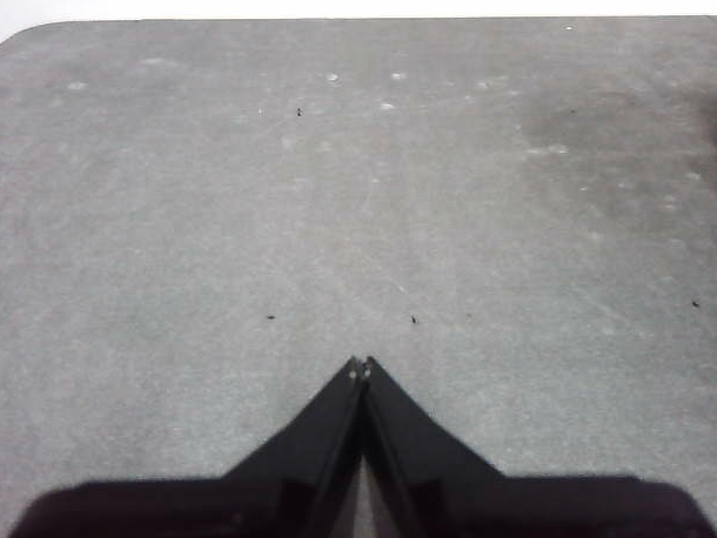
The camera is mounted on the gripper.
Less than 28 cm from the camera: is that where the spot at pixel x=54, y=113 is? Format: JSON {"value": false}
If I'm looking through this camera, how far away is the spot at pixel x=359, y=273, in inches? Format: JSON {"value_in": 11.7}
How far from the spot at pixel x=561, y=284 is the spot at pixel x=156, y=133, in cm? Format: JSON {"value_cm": 32.3}
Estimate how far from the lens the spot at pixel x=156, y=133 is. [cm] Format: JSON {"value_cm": 42.5}
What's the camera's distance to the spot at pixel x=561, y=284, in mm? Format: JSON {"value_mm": 291}
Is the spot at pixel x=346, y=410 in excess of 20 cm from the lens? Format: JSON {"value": false}
